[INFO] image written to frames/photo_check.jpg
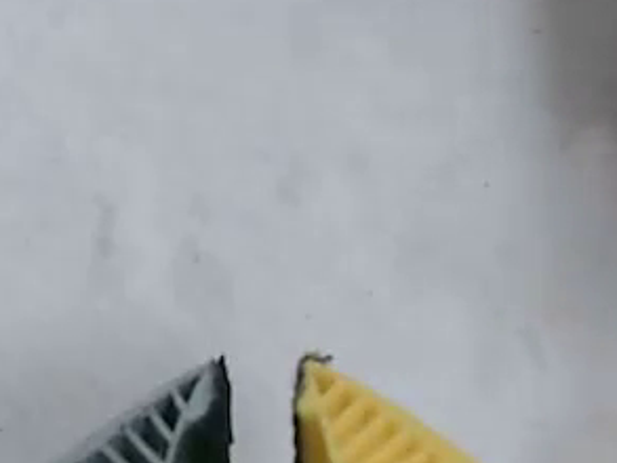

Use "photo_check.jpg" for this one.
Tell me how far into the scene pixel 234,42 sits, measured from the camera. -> 20.7 centimeters.
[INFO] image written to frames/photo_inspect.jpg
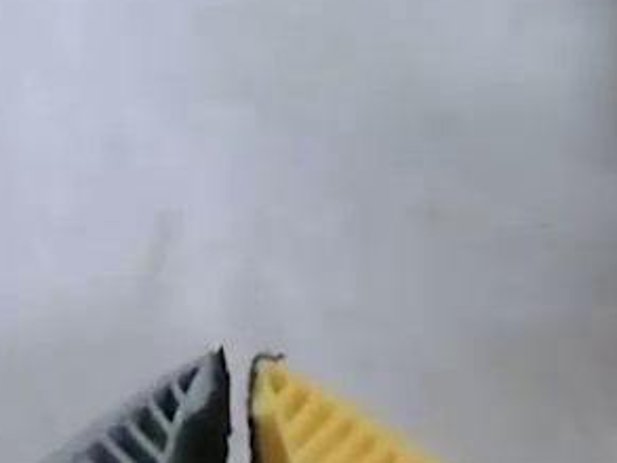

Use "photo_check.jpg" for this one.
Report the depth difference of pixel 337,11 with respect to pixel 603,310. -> 3.1 centimeters.
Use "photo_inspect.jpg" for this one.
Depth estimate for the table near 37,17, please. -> 20.4 centimeters.
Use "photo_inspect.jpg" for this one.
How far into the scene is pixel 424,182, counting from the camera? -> 18.6 centimeters.
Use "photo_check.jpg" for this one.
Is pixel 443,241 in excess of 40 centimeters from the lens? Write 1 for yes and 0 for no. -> 0
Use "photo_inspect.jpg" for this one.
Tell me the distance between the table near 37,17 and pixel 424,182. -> 9.1 centimeters.
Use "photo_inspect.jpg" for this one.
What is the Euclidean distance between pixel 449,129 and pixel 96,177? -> 7.1 centimeters.
